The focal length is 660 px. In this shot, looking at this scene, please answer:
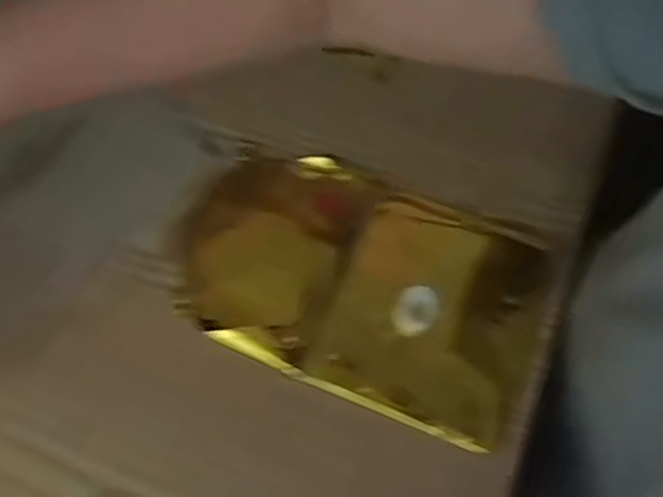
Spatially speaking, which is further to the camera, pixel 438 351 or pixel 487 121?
pixel 487 121

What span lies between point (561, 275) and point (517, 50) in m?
0.193

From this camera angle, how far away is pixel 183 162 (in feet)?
1.539

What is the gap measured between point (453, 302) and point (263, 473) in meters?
0.159

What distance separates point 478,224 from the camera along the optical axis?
1.454 feet

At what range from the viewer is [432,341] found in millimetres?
415

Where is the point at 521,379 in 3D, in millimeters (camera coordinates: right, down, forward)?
(119, 82, 414)

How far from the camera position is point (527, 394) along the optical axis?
1.352 ft

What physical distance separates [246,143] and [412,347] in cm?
18.1

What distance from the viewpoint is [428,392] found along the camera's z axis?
413 millimetres

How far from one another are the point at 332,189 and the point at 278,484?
0.633ft

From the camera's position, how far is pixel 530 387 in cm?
41.4

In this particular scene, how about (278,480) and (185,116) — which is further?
(185,116)

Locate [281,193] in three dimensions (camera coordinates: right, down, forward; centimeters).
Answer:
(-3.4, -3.8, 45.0)

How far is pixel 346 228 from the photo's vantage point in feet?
1.454

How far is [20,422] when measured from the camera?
413mm

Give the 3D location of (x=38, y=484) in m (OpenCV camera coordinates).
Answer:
(-0.181, 0.145, 0.406)

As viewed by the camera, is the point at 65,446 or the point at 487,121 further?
the point at 487,121

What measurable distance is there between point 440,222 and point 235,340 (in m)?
0.156

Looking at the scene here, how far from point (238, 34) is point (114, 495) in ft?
0.926

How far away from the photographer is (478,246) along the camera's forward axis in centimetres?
43.2
